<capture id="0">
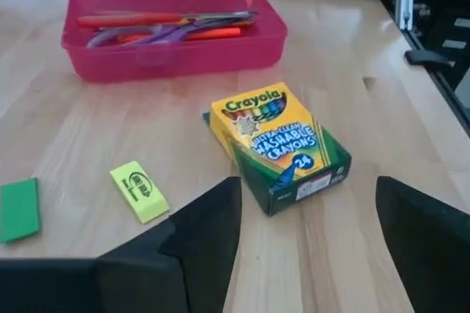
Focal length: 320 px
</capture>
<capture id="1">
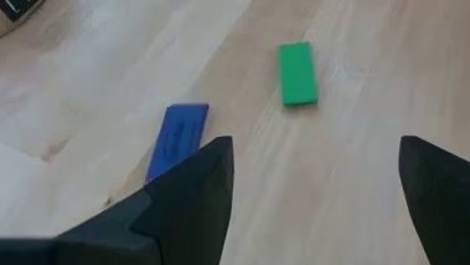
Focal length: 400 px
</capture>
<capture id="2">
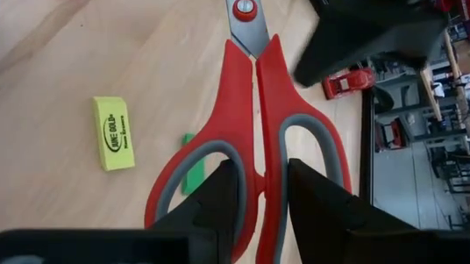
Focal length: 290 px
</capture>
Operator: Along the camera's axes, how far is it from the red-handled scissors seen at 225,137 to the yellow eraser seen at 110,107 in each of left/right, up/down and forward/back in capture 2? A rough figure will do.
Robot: 0.08m left, 0.01m up and 0.08m forward.
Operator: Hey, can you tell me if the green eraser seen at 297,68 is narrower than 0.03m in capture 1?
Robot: Yes.
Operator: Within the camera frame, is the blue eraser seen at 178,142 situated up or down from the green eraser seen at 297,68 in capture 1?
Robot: Down.
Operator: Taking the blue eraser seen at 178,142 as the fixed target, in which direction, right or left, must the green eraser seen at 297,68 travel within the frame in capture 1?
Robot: Left.
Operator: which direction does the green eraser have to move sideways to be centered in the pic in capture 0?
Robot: Right.
